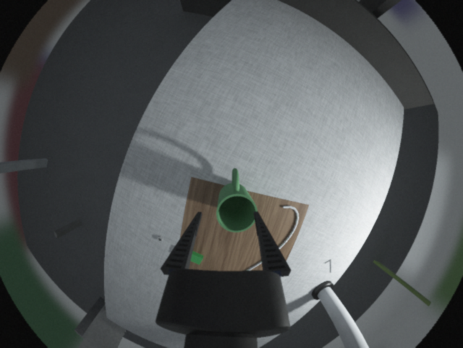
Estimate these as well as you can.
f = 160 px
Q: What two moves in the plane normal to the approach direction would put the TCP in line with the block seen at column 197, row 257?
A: 83 millimeters left and 216 millimeters down.
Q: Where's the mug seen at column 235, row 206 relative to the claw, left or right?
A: Right.
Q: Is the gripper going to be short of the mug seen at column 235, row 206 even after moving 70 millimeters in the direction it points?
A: Yes.
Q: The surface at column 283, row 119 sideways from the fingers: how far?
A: 124 millimeters right.
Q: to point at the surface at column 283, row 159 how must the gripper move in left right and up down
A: 123 millimeters right and 8 millimeters up.
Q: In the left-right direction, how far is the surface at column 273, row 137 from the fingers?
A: 96 millimeters right.
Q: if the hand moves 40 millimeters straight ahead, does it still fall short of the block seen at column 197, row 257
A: Yes.
